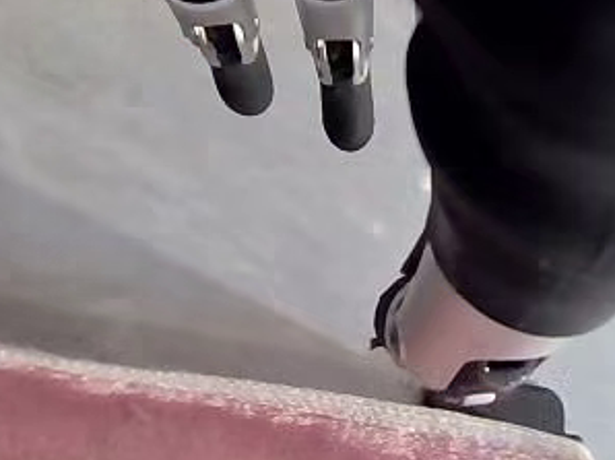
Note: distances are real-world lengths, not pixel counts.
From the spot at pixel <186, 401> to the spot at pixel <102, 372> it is 22 mm.
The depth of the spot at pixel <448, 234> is 85 mm.
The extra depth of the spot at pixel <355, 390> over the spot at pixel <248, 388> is 58 mm.
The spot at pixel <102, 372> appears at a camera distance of 170 mm.
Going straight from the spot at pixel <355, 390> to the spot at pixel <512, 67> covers 188 mm.
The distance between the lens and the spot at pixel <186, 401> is 170 mm.
